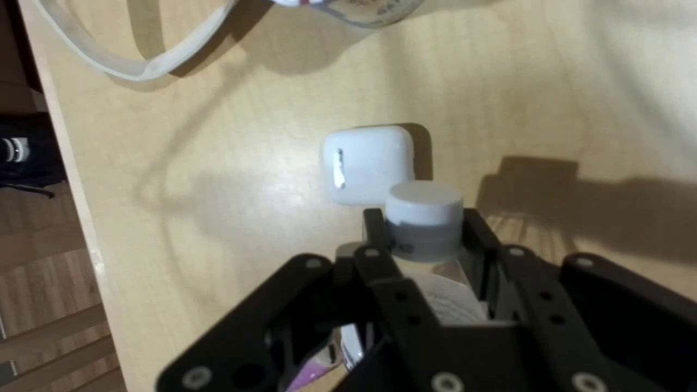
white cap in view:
Yes.
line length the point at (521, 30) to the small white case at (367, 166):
10 centimeters.
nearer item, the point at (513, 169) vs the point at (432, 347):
The point at (432, 347).
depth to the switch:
Not in frame.
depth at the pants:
Not in frame.
